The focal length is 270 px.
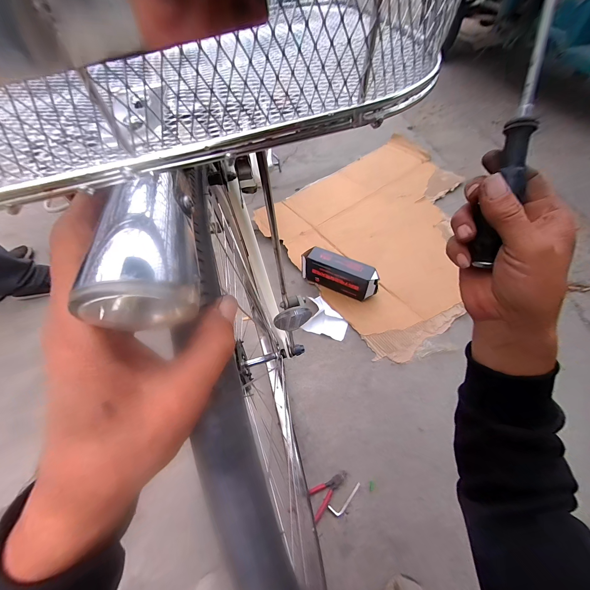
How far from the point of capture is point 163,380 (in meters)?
0.119

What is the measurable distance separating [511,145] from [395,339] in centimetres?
65.0

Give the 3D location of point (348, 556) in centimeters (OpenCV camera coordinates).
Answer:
(11.5, 57.0, 57.8)

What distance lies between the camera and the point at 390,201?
3.702 ft

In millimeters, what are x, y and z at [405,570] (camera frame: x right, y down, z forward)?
(226, 566, 546)

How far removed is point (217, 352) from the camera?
13.3 cm

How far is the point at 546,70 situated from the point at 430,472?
2.210 m

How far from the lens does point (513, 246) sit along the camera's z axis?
19.6cm

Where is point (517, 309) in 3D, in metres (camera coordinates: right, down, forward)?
(0.174, 0.011, 0.207)

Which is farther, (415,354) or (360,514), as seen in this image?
(415,354)

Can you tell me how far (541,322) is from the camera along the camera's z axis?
203 millimetres

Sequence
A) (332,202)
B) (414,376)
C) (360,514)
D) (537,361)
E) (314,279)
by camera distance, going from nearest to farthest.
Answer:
(537,361) → (360,514) → (414,376) → (314,279) → (332,202)

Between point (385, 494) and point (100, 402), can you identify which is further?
point (385, 494)

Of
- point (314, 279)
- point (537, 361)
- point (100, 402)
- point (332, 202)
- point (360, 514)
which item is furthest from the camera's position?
point (332, 202)

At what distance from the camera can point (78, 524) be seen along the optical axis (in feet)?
0.379

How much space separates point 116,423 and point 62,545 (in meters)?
0.062

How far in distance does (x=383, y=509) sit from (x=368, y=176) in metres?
1.138

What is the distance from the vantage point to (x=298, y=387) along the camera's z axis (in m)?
0.734

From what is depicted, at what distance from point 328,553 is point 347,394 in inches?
13.27

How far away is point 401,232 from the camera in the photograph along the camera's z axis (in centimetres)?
114.1

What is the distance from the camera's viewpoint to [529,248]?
0.191 m

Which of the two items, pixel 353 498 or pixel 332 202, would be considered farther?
pixel 332 202

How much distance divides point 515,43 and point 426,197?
1.104 m
